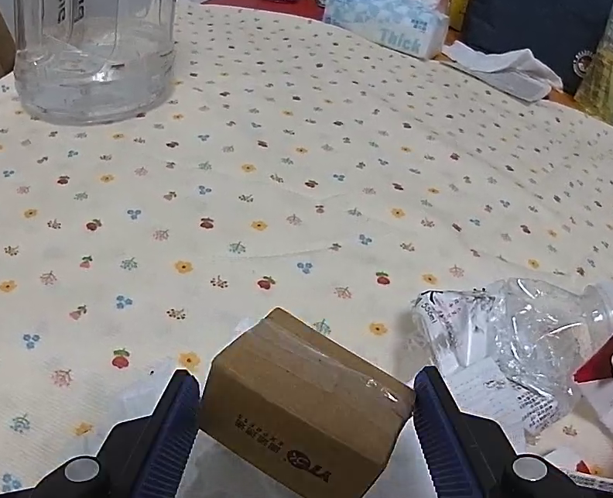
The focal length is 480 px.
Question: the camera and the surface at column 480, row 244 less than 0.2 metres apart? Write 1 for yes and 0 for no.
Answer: 0

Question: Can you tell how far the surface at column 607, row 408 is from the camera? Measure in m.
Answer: Estimated at 0.172 metres.

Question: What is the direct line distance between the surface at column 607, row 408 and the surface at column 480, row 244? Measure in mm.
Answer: approx 123 millimetres

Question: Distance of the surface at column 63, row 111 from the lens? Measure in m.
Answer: 0.276 metres from the camera.

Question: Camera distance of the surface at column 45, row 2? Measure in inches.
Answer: Maybe 9.2 inches.

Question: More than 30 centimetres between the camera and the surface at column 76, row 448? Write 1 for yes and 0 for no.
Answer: 0

